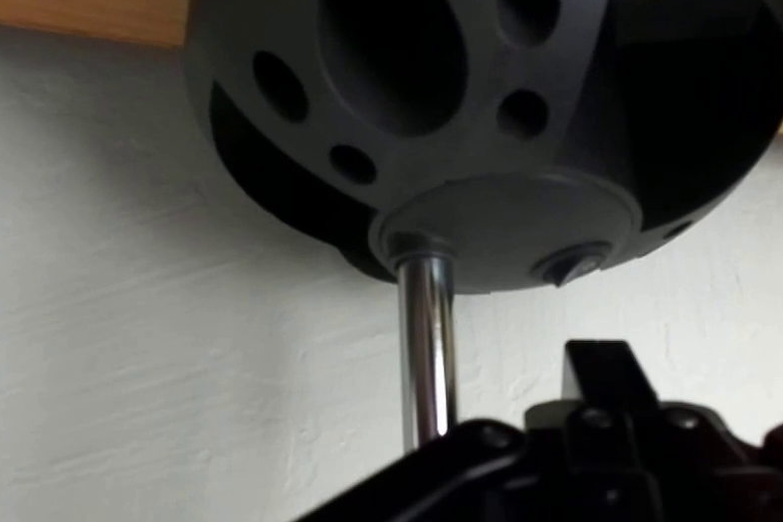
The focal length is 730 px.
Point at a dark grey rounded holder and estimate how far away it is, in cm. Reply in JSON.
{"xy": [505, 218], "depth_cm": 17.2}
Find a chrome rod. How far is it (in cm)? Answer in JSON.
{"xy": [426, 347], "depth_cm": 17.4}
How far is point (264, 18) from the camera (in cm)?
14.8
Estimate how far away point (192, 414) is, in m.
0.240
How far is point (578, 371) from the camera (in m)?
0.151
